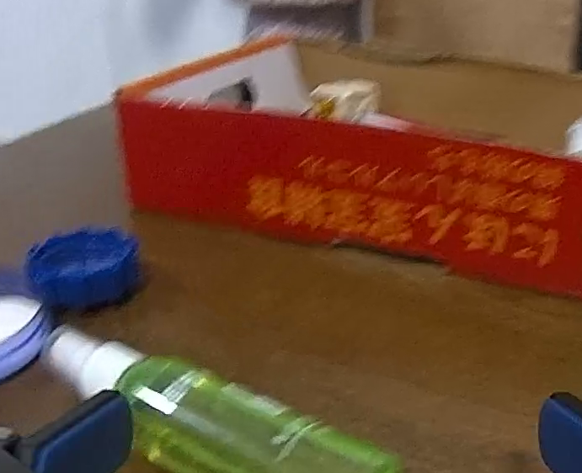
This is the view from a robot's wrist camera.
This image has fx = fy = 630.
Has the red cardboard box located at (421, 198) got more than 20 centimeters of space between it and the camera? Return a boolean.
True
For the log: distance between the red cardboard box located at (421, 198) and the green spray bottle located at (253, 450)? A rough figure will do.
approx 17 centimeters
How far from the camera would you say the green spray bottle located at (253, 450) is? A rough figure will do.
Approximately 15 centimeters.
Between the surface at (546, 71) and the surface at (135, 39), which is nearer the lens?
Pretty sure it's the surface at (546, 71).
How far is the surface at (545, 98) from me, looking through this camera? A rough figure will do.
It's about 45 centimeters away.
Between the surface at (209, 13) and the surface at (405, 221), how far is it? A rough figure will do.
It comes to 53 centimeters.
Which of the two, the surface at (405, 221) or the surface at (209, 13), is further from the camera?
That would be the surface at (209, 13).
